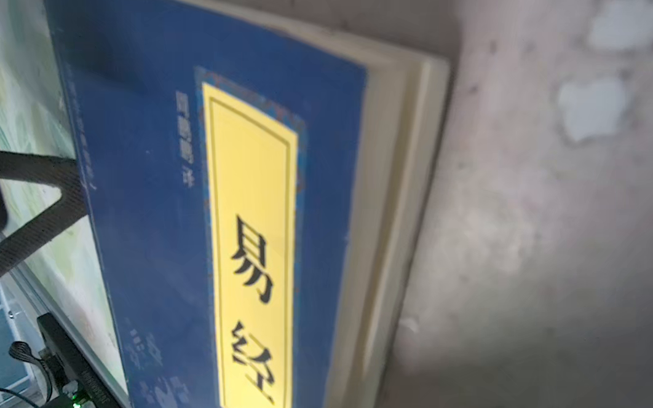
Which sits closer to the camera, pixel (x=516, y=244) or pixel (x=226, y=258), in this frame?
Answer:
The nearer one is pixel (x=516, y=244).
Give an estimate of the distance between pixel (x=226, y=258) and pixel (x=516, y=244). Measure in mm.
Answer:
That's roughly 57 millimetres.
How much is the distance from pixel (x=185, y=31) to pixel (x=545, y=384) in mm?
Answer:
The distance is about 83 millimetres.
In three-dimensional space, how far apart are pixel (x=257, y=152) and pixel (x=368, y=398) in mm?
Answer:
Approximately 53 millimetres.
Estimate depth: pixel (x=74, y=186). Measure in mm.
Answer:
Approximately 139 millimetres.
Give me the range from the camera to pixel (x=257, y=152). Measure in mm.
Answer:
Maybe 73 millimetres.
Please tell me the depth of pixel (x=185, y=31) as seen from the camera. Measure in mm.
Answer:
Roughly 78 millimetres.
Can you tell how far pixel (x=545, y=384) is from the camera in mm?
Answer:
64 millimetres.
